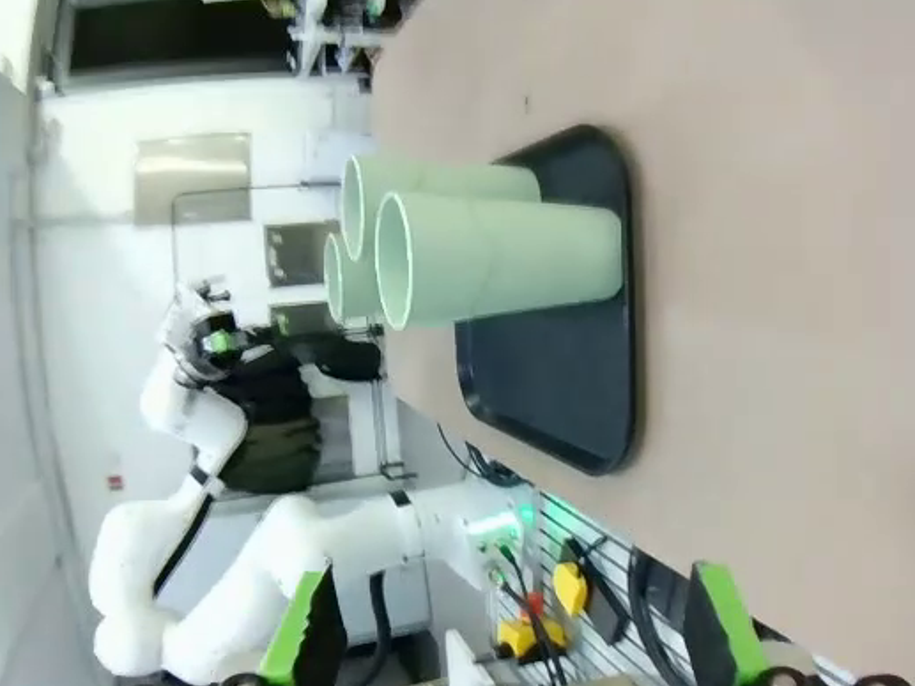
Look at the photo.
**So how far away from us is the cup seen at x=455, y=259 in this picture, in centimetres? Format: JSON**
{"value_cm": 36.9}

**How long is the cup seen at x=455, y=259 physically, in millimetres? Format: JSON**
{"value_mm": 169}

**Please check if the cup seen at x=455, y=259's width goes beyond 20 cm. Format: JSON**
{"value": false}

